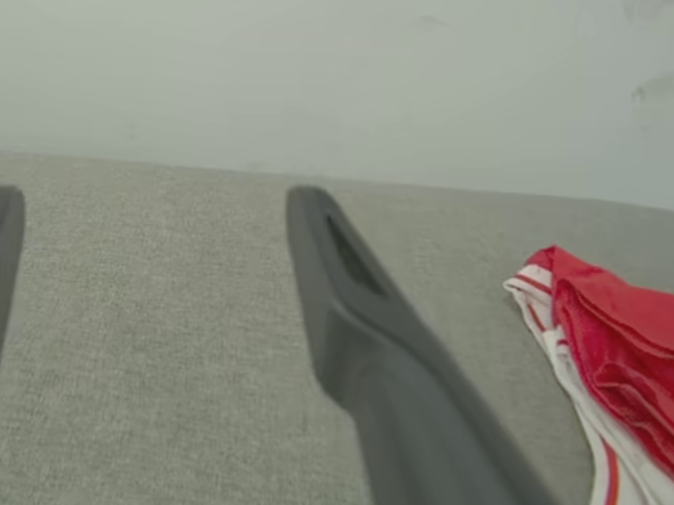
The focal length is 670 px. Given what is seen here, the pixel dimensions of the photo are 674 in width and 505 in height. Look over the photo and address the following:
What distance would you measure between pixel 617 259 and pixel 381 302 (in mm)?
379

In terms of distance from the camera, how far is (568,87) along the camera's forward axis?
656 millimetres

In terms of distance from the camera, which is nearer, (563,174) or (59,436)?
(59,436)

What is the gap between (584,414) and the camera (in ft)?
1.02

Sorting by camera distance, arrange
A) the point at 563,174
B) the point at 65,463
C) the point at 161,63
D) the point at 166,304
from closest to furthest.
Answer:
the point at 65,463, the point at 166,304, the point at 161,63, the point at 563,174

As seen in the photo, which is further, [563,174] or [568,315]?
[563,174]

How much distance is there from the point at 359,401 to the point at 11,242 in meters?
0.05

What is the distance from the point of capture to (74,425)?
0.25 meters

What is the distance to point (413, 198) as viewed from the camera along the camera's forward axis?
0.47 m

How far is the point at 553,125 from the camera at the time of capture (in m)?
0.68

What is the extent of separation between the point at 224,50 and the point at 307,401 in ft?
1.36

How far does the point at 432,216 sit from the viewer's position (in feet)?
1.49

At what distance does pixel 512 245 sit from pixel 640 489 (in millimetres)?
175

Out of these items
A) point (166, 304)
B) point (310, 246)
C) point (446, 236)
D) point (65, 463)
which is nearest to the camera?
point (310, 246)

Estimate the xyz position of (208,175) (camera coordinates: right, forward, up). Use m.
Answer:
(-0.090, 0.471, 0.055)

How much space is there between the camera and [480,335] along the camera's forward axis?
0.35 metres

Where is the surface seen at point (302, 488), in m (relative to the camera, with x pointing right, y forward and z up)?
(-0.014, 0.256, -0.084)

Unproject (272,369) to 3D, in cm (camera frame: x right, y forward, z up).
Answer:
(-2.9, 30.1, -5.1)

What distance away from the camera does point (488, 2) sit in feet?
2.00

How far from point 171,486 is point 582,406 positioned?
17.3 centimetres

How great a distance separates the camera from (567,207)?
0.50 meters

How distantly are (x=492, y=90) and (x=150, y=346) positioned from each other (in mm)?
460

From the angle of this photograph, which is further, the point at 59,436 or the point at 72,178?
the point at 72,178
